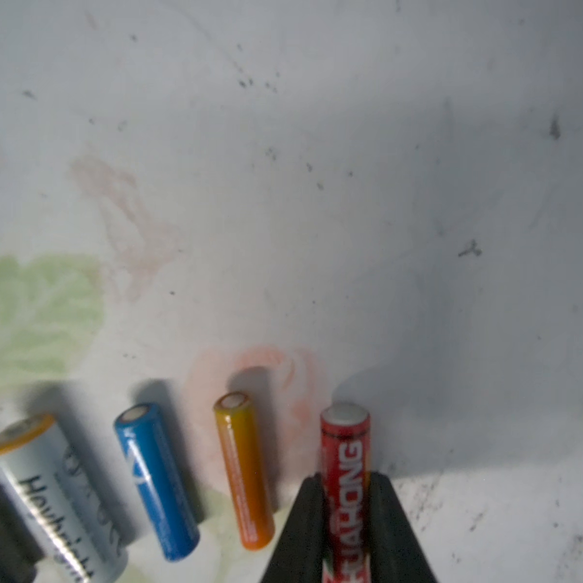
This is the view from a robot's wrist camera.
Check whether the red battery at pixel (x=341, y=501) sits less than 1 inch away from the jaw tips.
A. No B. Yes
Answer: B
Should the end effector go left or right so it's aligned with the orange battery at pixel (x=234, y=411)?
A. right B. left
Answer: B
